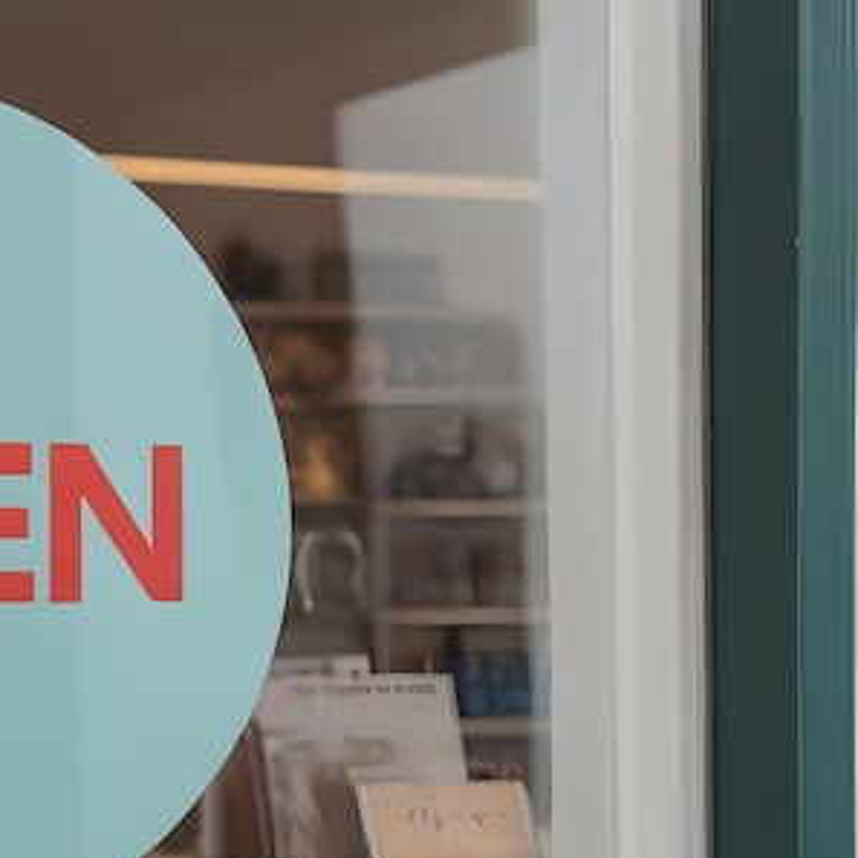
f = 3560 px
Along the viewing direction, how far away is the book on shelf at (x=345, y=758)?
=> 171.5 in
